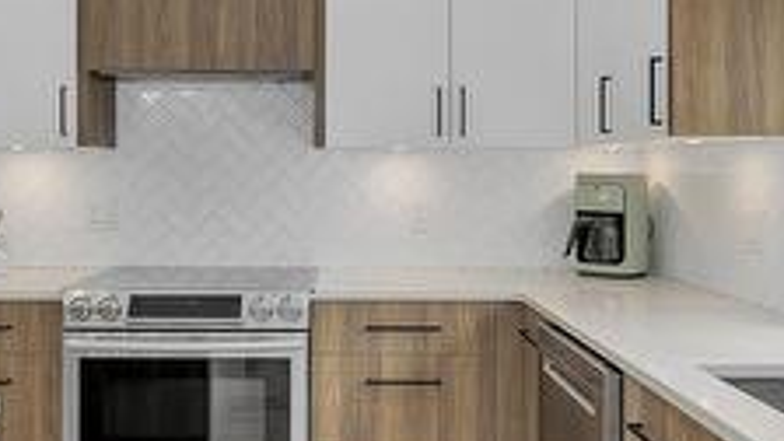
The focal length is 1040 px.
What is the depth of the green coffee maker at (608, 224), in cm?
371.7
